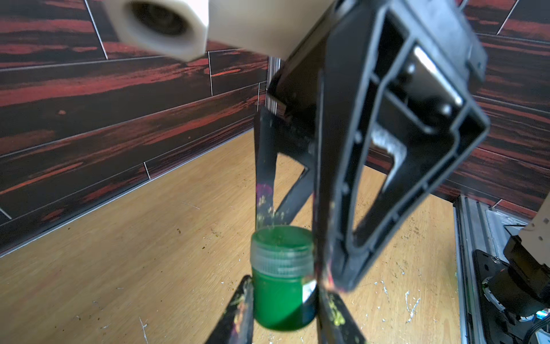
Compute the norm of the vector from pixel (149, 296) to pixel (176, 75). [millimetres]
429 millimetres.
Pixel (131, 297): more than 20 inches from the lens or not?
No.
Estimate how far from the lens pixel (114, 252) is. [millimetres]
354 millimetres.
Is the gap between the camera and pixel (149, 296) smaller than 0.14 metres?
No.
